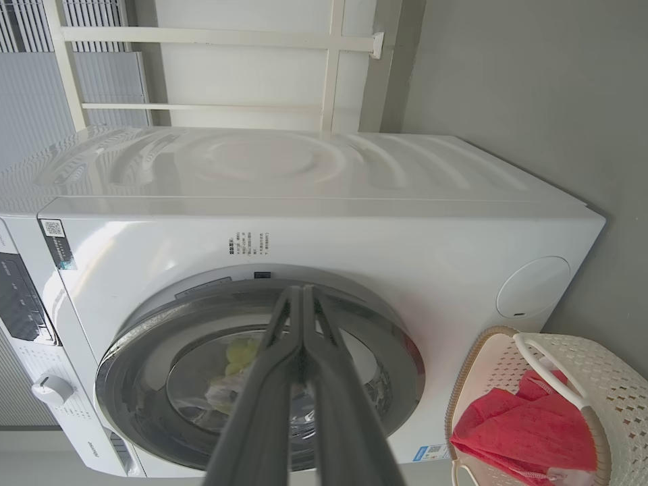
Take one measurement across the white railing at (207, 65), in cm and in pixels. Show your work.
Actual size ≈ 72.3 cm
Opposite edges: (58, 65), (337, 65)
Size in the image = 337 - 58 = 279 px
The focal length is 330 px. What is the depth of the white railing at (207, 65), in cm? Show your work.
Depth = focal length × actual size / size in the image = 330 × 72.3 / 279 = 85.5 cm
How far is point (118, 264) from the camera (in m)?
0.363
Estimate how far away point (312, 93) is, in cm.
102.4
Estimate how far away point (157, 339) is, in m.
0.384
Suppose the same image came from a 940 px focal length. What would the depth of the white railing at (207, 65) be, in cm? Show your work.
Depth = focal length × actual size / size in the image = 940 × 72.3 / 279 = 243.6 cm
